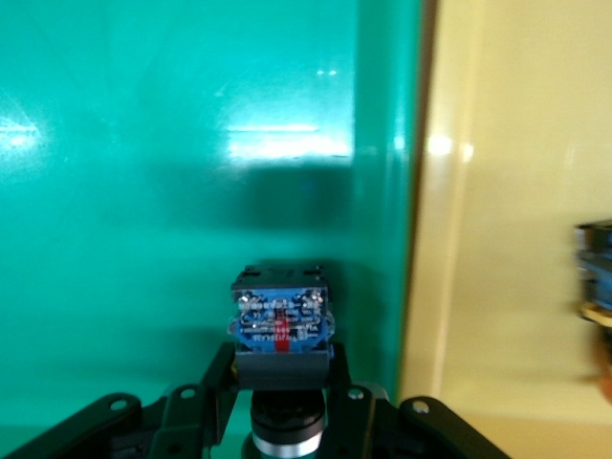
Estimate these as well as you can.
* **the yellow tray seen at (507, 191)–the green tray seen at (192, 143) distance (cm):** 14
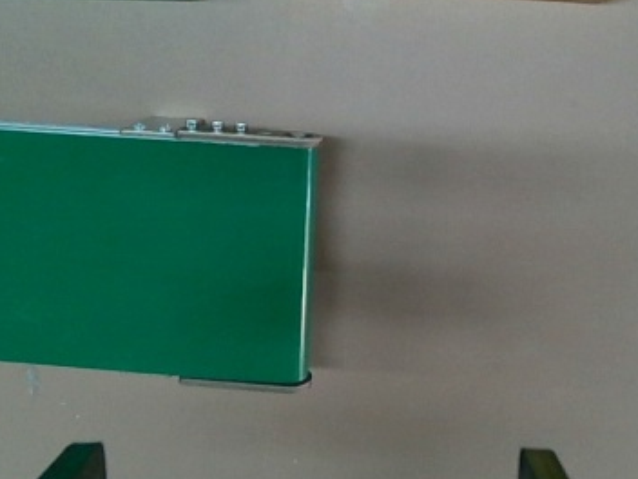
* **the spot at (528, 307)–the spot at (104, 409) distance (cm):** 32
